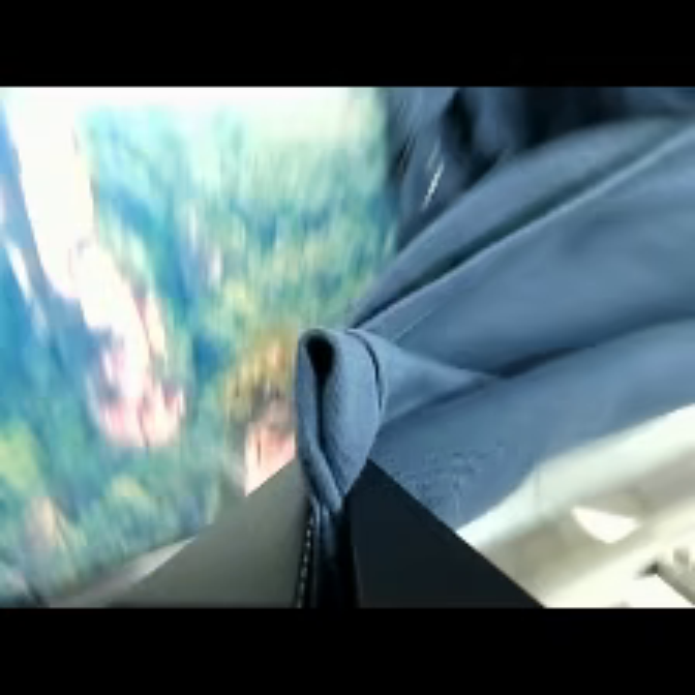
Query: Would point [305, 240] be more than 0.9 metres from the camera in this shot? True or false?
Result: False
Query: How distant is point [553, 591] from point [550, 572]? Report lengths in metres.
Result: 0.013 metres
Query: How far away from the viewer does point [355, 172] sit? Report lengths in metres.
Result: 0.563 metres
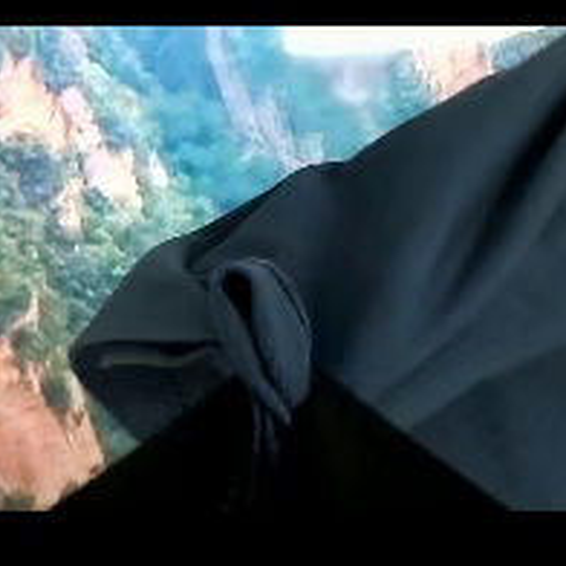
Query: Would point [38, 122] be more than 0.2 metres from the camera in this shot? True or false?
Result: True
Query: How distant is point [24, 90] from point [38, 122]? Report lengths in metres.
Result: 0.014 metres
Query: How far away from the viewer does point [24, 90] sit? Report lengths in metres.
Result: 0.291 metres
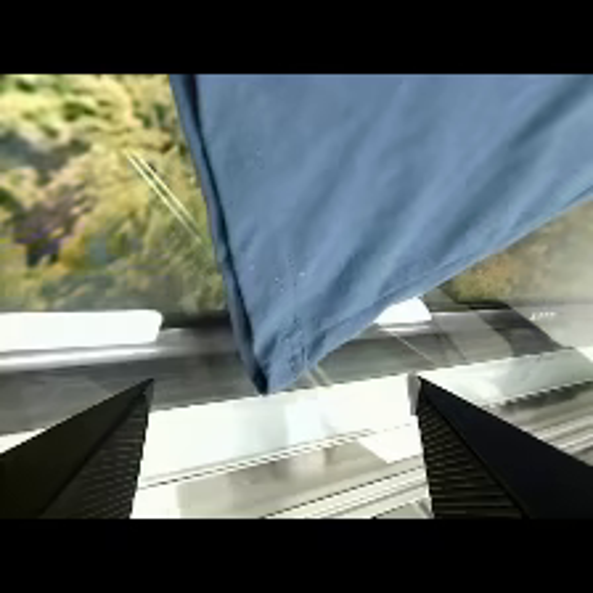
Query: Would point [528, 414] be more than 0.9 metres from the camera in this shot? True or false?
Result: False
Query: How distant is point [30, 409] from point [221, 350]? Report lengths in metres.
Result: 0.067 metres
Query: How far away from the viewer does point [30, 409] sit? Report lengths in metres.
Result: 0.199 metres
